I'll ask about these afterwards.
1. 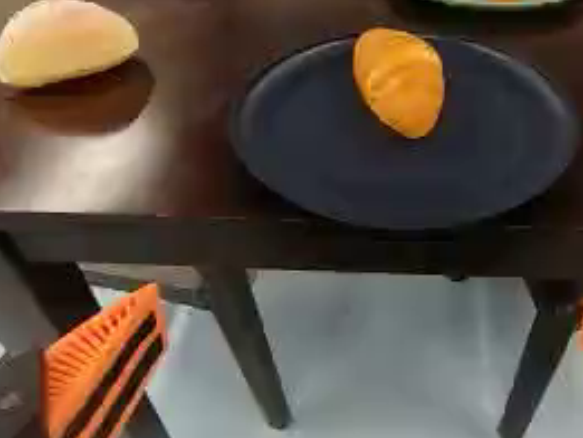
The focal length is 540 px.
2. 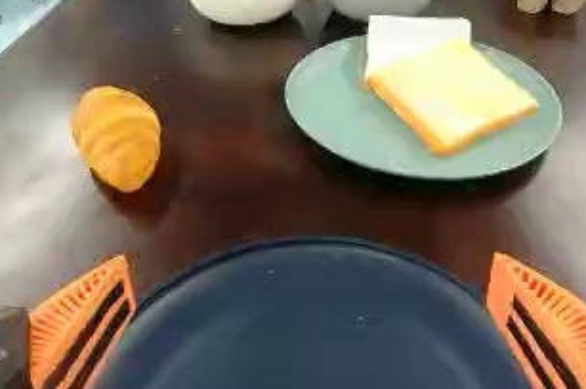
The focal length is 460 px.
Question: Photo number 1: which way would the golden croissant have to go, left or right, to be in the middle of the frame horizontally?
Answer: left

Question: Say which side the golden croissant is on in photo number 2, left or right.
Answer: left

